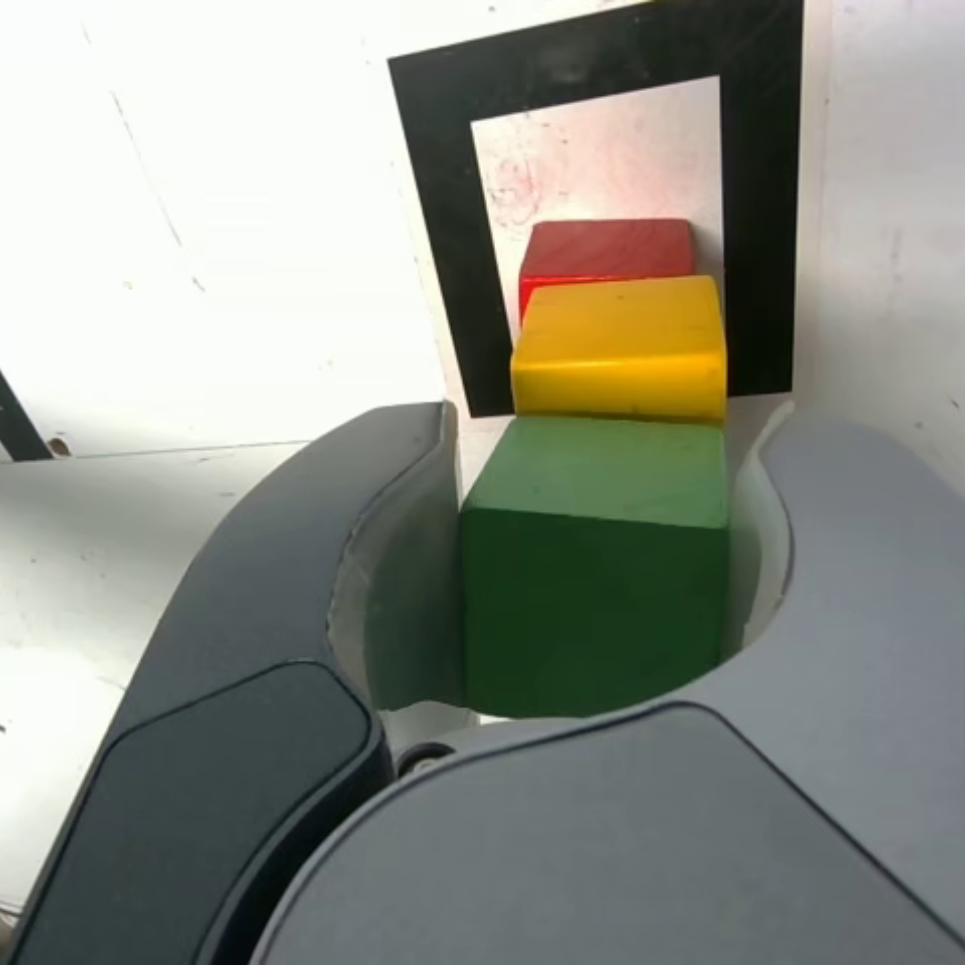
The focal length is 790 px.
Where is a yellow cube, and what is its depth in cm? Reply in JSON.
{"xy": [630, 350], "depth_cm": 14.5}
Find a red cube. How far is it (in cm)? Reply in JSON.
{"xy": [571, 252], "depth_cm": 19.4}
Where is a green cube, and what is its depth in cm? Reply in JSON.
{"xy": [594, 517], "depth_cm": 11.0}
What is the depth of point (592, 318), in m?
0.16
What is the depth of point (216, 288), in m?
0.24
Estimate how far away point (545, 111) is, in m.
0.20
